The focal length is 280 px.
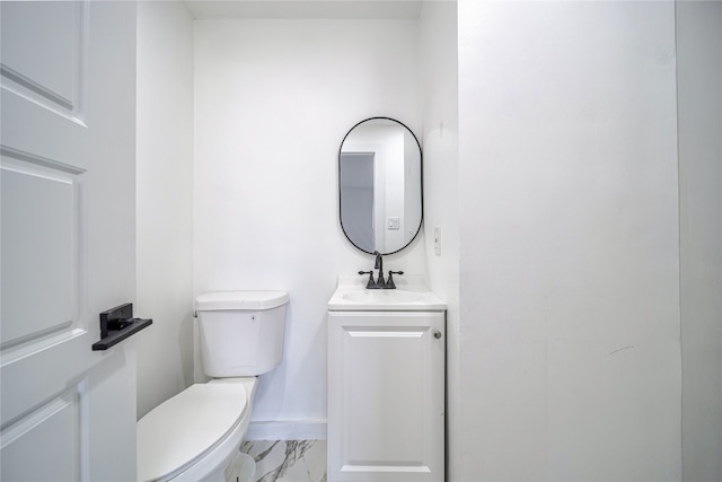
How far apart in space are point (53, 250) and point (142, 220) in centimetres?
79

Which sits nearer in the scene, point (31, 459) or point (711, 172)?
point (31, 459)

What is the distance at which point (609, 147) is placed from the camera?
3.04ft

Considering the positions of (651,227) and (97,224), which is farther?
(651,227)

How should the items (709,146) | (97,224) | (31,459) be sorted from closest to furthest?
(31,459)
(97,224)
(709,146)

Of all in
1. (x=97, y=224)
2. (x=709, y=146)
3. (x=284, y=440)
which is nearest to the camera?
(x=97, y=224)

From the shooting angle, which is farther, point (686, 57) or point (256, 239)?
point (256, 239)

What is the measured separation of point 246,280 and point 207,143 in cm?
79

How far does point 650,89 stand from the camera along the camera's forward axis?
0.92 metres

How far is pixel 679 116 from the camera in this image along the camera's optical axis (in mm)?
922

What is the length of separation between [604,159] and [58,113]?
1426 mm

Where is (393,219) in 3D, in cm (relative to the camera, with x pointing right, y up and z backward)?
(18, 12, -152)

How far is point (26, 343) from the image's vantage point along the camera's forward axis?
432 mm

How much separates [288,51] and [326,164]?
25.7 inches

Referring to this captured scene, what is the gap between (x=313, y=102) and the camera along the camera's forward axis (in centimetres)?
153

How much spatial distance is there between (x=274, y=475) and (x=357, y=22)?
232 centimetres

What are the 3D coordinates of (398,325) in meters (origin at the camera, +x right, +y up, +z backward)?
(0.15, -0.33, -1.09)

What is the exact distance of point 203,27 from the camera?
4.98 ft

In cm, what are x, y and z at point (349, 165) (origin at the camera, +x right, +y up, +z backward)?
(-7, 42, -152)

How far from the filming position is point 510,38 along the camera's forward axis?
2.98 ft

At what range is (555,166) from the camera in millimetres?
920

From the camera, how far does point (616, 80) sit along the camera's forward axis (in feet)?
3.03

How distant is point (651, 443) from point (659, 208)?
0.79 m
